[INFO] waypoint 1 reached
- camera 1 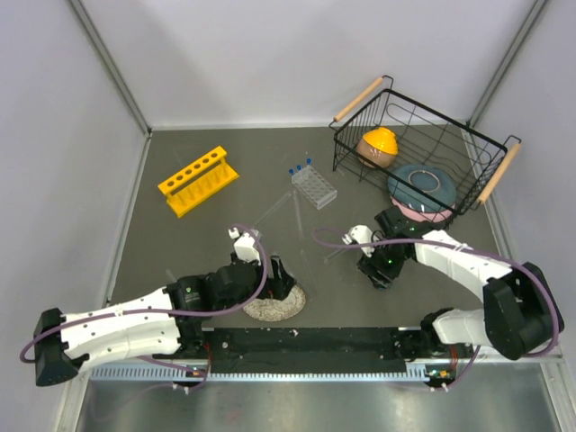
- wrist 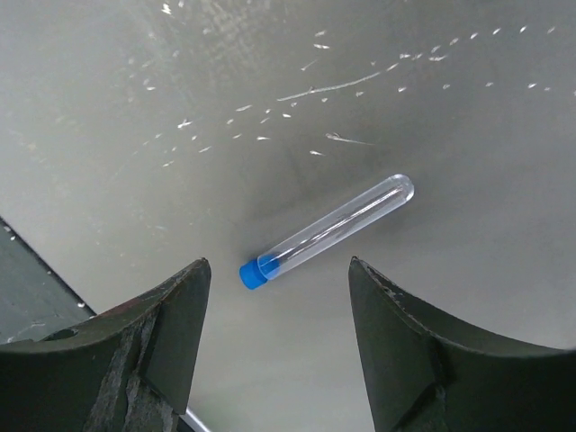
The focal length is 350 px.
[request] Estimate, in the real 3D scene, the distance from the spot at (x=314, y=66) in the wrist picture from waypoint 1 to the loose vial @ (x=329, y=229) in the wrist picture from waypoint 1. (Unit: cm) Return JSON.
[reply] {"answer_cm": 7.0}
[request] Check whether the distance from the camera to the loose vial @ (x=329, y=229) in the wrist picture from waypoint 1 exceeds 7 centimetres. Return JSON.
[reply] {"answer": true}
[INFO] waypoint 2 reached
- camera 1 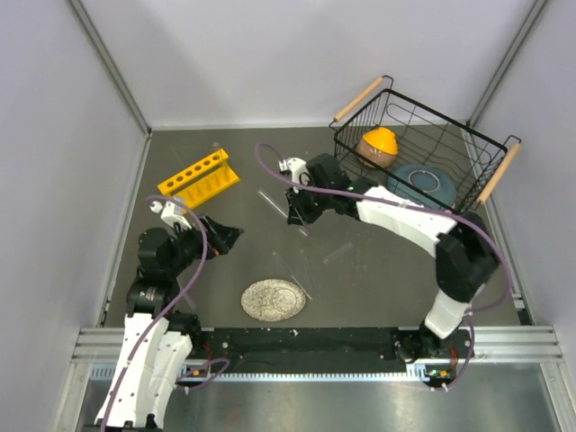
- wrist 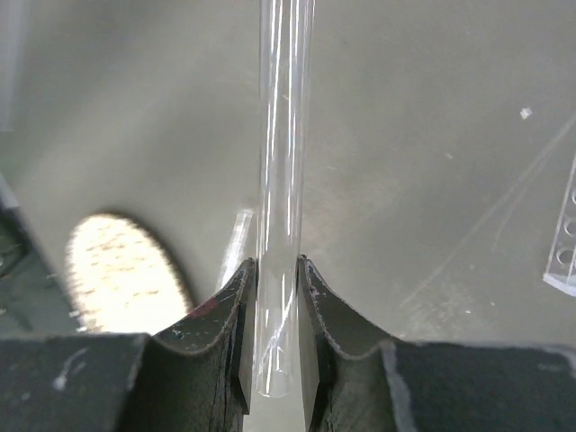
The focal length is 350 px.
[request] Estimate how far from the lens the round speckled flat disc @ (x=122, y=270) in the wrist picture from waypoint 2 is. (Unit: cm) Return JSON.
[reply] {"answer_cm": 31.8}
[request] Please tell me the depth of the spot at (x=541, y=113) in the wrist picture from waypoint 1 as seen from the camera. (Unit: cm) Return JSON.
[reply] {"answer_cm": 12.9}
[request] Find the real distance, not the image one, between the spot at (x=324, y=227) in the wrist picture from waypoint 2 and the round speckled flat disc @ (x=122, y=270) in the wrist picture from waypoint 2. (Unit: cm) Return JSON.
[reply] {"answer_cm": 18.9}
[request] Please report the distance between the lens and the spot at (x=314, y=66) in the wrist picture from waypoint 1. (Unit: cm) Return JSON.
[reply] {"answer_cm": 12.9}
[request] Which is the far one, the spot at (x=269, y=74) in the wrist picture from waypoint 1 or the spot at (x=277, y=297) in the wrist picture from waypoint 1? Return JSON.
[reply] {"answer": "spot at (x=277, y=297) in the wrist picture from waypoint 1"}
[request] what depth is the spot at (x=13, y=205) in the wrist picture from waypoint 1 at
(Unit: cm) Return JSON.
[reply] {"answer_cm": 17.3}
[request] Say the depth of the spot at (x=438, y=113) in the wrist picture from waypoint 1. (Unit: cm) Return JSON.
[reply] {"answer_cm": 13.3}
